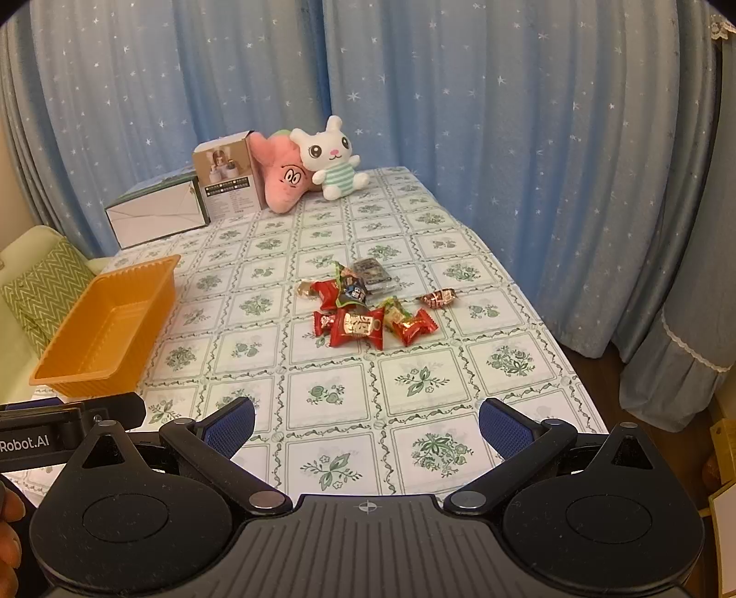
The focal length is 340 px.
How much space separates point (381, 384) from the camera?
36.0 cm

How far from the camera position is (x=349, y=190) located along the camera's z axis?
747mm

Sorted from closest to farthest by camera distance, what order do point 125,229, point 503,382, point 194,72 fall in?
point 503,382 < point 125,229 < point 194,72

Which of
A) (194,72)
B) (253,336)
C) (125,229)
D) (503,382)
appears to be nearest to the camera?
(503,382)

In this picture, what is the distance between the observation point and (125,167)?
0.985 meters

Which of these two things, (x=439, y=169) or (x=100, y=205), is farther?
(x=100, y=205)

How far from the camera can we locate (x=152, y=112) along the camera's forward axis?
82.9cm

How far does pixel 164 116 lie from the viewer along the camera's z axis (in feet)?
2.768

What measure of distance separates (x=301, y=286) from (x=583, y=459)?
45.7 cm

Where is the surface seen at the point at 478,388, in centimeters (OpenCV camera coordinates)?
(11.6, 7.2, 34.0)

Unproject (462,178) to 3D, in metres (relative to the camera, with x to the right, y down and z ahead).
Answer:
(0.290, -0.425, 0.958)

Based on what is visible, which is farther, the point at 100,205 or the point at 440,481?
the point at 100,205

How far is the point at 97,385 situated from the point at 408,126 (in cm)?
94.6

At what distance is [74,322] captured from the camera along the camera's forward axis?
16.94 inches

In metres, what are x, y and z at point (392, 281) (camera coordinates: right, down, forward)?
(0.036, -0.051, 0.469)

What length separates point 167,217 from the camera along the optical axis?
2.332ft

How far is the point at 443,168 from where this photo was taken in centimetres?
94.7

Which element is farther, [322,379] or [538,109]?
[538,109]

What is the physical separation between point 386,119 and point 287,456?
849 mm

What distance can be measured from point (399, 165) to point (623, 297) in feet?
3.038

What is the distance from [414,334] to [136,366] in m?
0.364

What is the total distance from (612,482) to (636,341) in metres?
1.457

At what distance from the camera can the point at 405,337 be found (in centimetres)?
39.5
